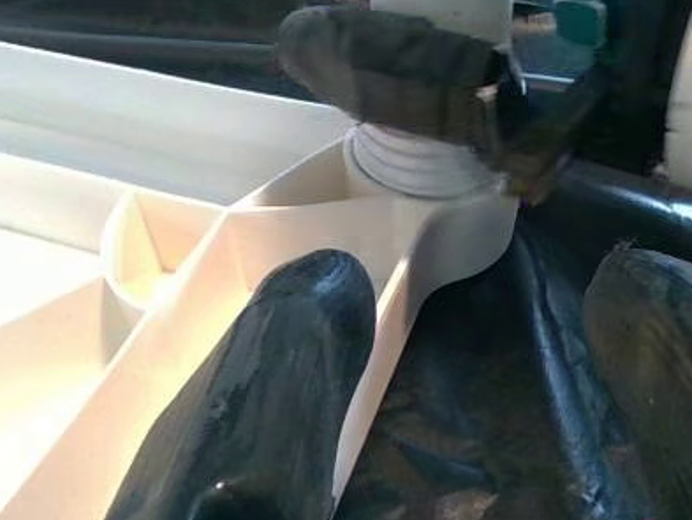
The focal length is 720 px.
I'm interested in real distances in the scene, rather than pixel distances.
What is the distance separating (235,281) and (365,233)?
0.116 feet

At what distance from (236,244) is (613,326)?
112 millimetres

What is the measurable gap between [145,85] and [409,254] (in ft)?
0.341

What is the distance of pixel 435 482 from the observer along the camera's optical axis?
0.172m

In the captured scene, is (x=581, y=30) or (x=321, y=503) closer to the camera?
(x=321, y=503)

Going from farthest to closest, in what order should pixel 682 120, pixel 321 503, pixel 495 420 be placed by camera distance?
1. pixel 495 420
2. pixel 682 120
3. pixel 321 503

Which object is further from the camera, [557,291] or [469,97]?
[557,291]

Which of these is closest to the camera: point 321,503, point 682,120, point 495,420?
point 321,503

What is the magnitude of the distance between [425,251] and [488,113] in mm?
53

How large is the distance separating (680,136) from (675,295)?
0.235 feet

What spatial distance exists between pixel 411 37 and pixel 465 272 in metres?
0.077

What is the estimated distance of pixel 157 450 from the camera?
6.7 centimetres

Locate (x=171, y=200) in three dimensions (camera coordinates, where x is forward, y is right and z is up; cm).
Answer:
(19.7, -4.6, 1.6)

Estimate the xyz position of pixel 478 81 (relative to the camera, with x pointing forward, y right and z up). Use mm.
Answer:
(145, 28, 37)

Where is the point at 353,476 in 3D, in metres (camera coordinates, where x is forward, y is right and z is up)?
(0.176, 0.002, -0.052)

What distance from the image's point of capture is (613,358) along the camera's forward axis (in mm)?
88

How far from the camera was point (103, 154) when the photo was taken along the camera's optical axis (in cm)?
24.5

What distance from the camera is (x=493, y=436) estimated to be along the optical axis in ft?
0.583

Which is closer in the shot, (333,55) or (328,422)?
(328,422)

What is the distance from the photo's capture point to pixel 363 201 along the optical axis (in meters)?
0.190

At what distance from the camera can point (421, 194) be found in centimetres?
18.9

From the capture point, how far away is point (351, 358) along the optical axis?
3.55 inches

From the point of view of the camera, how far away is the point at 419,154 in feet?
0.604
